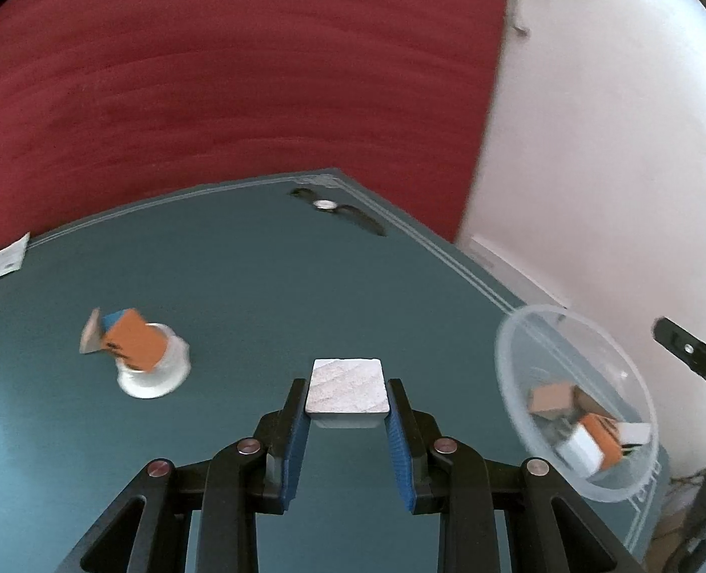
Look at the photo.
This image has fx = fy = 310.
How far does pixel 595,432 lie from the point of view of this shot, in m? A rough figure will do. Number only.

0.18

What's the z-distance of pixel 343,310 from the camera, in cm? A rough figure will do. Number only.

29

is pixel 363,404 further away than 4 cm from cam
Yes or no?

Yes

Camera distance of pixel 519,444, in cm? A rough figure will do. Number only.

20

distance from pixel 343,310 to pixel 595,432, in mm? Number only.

265

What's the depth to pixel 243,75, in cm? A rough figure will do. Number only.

41

